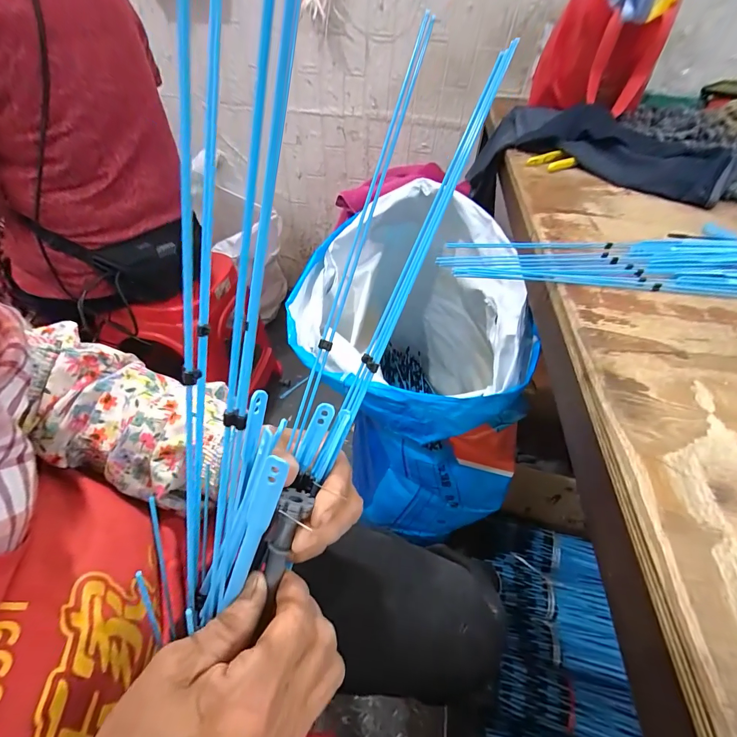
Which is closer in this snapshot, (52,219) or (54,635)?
(54,635)

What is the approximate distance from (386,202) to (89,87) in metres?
0.49

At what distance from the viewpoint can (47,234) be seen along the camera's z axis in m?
0.64

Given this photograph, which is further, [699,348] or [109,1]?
[109,1]

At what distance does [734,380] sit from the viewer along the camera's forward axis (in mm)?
264

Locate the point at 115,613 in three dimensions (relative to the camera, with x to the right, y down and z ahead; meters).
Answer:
(-0.156, 0.152, 0.223)

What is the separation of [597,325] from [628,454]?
0.426ft

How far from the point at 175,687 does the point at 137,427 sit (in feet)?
0.60

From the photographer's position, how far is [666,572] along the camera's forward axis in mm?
171

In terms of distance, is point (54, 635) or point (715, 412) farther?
point (715, 412)

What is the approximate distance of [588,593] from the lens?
2.550 feet

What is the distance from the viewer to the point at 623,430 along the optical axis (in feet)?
0.74

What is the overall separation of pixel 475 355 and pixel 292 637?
2.505 feet

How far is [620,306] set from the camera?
32.6 cm

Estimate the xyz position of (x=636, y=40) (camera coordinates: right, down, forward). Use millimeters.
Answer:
(494, -605, 665)

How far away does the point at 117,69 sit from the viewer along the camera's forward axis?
585 millimetres

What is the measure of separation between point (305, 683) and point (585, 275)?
0.39m

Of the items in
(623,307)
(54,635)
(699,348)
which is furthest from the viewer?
(623,307)

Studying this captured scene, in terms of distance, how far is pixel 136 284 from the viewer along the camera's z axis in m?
0.72

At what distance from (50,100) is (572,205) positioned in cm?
77.3

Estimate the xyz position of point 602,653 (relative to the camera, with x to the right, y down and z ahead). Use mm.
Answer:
(459, 559, 708)

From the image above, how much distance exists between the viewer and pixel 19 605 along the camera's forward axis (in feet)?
0.64

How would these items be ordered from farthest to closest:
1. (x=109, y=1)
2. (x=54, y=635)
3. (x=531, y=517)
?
1. (x=531, y=517)
2. (x=109, y=1)
3. (x=54, y=635)
